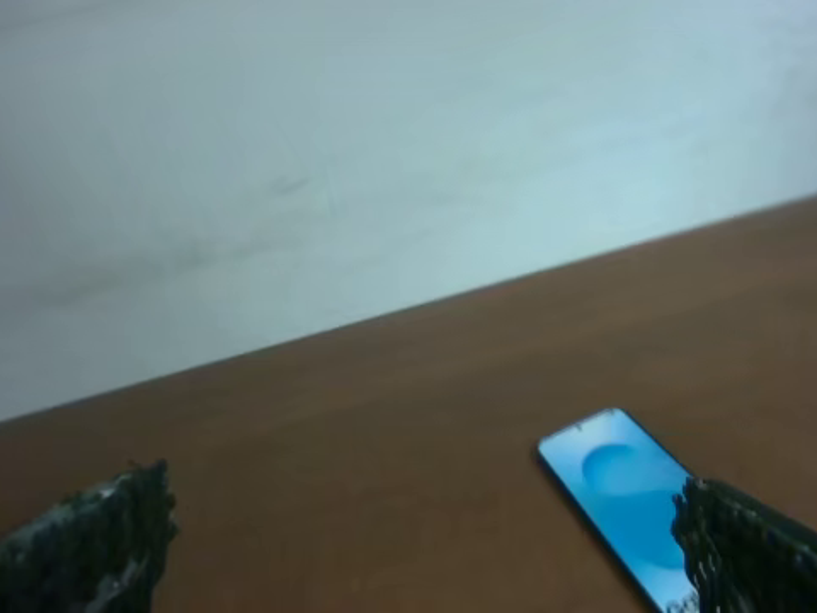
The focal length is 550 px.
required lateral move for the phone: Right.
the phone along-axis offset from the gripper tips: 8.8 inches.
